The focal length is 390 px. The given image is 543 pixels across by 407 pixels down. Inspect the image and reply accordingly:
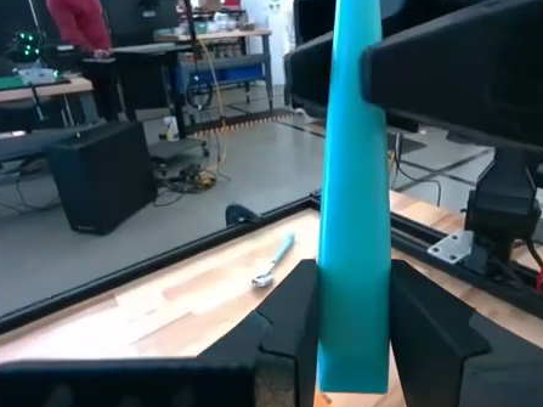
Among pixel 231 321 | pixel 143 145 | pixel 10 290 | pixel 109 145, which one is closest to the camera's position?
pixel 231 321

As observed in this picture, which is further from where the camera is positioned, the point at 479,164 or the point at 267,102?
the point at 267,102

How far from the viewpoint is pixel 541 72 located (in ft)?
0.33

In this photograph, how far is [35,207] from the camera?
10.517 feet

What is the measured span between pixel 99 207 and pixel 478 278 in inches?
98.90

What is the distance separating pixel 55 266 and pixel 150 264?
206.4 centimetres

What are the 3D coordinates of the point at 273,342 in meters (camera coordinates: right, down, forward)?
(0.001, 0.022, 0.063)

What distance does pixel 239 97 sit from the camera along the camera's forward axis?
5.45 metres

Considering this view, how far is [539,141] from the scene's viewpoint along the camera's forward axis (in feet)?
0.34

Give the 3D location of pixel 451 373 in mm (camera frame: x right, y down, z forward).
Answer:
(30, 28, 61)

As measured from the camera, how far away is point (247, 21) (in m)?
5.64

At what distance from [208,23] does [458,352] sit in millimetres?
5460

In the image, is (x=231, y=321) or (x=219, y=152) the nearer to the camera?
(x=231, y=321)

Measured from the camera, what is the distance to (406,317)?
0.268 ft

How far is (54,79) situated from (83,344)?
282.4 centimetres

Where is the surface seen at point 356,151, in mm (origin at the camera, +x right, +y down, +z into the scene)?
(22, -13, 99)

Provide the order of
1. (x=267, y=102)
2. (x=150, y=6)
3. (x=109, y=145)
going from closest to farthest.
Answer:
(x=109, y=145) < (x=150, y=6) < (x=267, y=102)

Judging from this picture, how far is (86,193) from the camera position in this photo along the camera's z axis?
258.3cm

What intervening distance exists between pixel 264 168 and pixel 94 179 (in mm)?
1504

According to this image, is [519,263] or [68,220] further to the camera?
[68,220]

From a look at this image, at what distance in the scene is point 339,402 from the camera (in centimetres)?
40.0

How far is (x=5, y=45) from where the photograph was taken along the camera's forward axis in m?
3.50

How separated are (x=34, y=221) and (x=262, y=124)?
2826 mm
